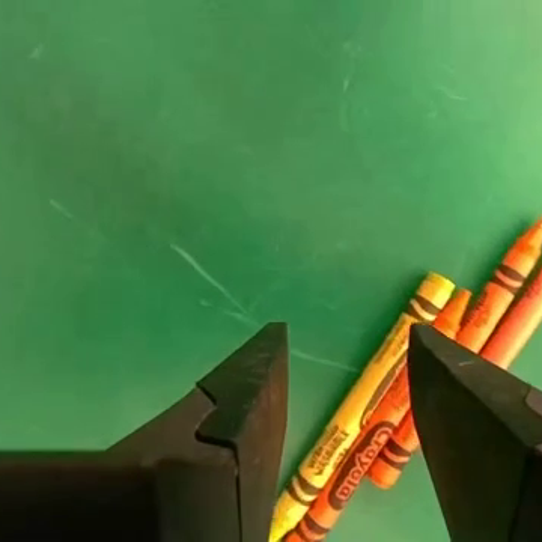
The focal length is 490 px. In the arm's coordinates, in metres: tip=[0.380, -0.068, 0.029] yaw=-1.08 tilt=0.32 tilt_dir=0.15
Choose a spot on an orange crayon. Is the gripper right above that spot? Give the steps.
Orange crayon: at (523, 318)
Going straight down, the gripper lands at: (336, 324)
Error right in the image: about 0.056 m
Error up in the image: about 0.001 m
Image right, in the arm's axes = (cos(yaw), sin(yaw)) = (cos(-1.08), sin(-1.08)) = (0.471, -0.882)
Image up, in the arm's axes = (-sin(yaw), cos(yaw)) = (0.882, 0.471)
Move = error right * image right + error up * image up = 0.056 * (0.471, -0.882) + 0.001 * (0.882, 0.471) = (0.027, -0.049) m
Goal = tip + move = (0.380, -0.068) + (0.027, -0.049) = (0.407, -0.117) m
Distance to move = sqrt(0.027^2 + (-0.049)^2) = 0.056 m
Lined up (within 0.02 m)? 0.056 >= 0.02, so no
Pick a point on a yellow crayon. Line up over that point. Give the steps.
Yellow crayon: at (429, 298)
Going straight down, the gripper lands at: (336, 324)
Error right in the image: about 0.027 m
Error up in the image: about 0.007 m
Image right, in the arm's axes = (cos(yaw), sin(yaw)) = (cos(-1.08), sin(-1.08)) = (0.471, -0.882)
Image up, in the arm's axes = (-sin(yaw), cos(yaw)) = (0.882, 0.471)
Move = error right * image right + error up * image up = 0.027 * (0.471, -0.882) + 0.007 * (0.882, 0.471) = (0.019, -0.021) m
Goal = tip + move = (0.380, -0.068) + (0.019, -0.021) = (0.399, -0.089) m
Distance to move = sqrt(0.019^2 + (-0.021)^2) = 0.028 m
Lined up to begin with (within 0.02 m)? 0.028 >= 0.02, so no
